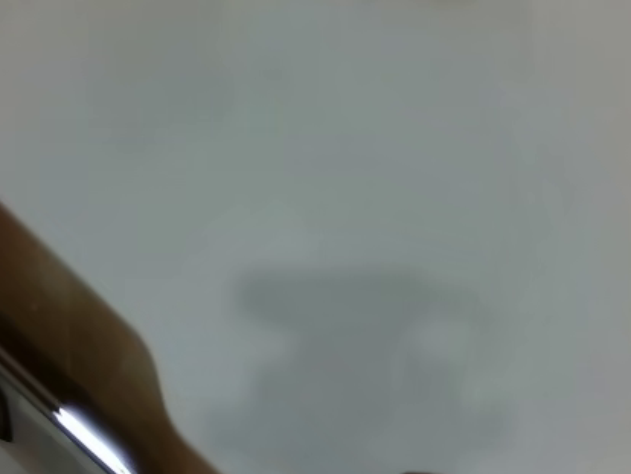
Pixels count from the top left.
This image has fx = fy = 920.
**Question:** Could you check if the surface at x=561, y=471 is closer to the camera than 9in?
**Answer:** No.

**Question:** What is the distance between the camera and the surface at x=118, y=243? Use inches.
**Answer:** About 20.1in.

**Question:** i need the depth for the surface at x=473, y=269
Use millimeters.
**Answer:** About 522mm.

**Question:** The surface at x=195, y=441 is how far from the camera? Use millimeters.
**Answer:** About 511mm.

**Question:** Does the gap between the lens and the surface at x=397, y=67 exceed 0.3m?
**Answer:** Yes.

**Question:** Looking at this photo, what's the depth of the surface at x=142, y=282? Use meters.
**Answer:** About 0.511m.

